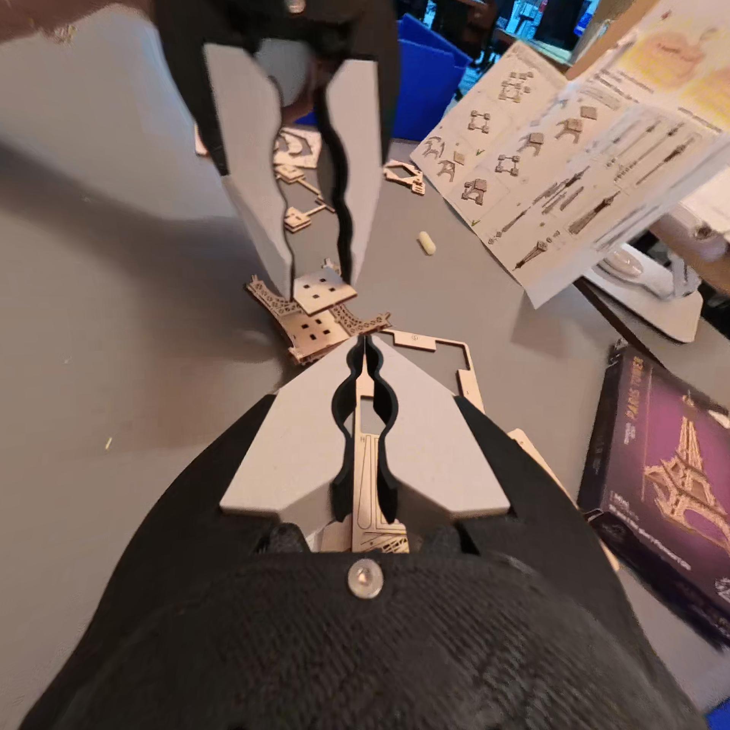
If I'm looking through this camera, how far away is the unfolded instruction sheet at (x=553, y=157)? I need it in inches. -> 12.4 inches
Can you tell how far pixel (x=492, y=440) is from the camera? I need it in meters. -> 0.080 meters
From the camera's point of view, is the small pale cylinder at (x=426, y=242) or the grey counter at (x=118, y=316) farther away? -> The small pale cylinder
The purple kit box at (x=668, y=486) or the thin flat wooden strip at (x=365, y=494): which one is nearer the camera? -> The thin flat wooden strip
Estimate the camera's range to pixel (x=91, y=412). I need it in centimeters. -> 15.3 centimeters
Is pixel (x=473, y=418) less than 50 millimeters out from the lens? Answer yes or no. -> No
